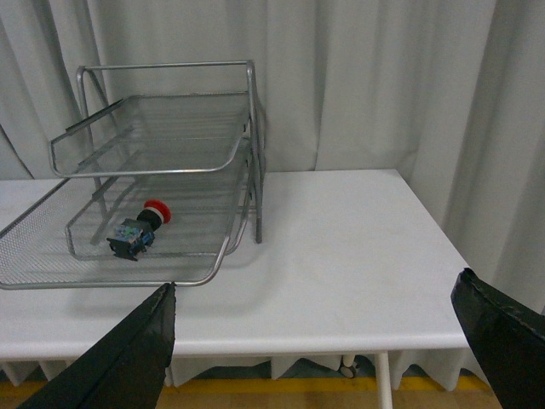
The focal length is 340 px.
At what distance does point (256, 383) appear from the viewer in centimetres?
103.7

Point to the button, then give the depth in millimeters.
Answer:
(138, 231), 389 millimeters

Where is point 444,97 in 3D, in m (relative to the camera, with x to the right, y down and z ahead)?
(0.324, -0.209, 0.633)

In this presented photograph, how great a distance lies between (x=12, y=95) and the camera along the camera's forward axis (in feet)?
2.235

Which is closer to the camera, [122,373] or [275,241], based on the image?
[122,373]

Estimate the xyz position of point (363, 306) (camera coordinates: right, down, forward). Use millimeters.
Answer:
(117, 127, 438)

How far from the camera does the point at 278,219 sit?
61.4 cm

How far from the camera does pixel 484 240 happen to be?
0.791 m

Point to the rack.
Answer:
[231, 163]

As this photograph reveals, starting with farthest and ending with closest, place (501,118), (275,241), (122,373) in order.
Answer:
(501,118)
(275,241)
(122,373)

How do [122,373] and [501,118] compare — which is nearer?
[122,373]

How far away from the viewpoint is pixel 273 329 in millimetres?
411

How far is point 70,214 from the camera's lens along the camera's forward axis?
1.656 ft

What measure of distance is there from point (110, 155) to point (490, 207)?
801 millimetres

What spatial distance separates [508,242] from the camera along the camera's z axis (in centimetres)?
78.0

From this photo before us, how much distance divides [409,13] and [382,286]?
48.9 cm

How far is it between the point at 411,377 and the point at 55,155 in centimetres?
112.9

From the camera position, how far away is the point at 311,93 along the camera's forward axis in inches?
26.80

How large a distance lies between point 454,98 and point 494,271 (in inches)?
17.69
